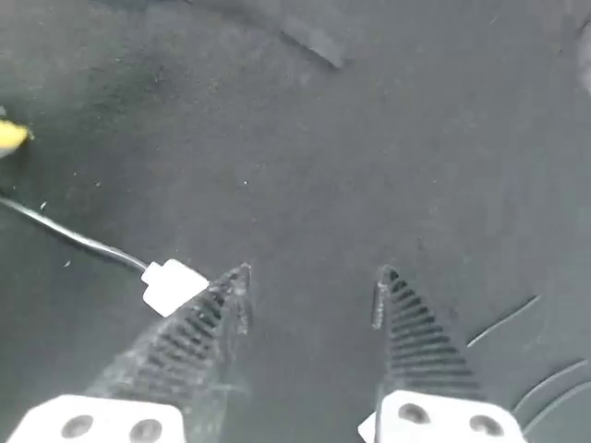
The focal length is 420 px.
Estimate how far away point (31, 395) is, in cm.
26.2
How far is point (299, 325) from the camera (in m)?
0.30
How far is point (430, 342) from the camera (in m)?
0.09
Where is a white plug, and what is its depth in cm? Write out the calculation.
Position in the image: (173, 283)
Endpoints: (149, 305), (188, 266)
Size in pixels = √((188 − 149)² + (305 − 266)²) = 55 px
Physical size ≈ 3.5 cm
Distance = focal length × physical size ÷ size in pixels = 420 × 3.5 ÷ 55 = 26.7 cm
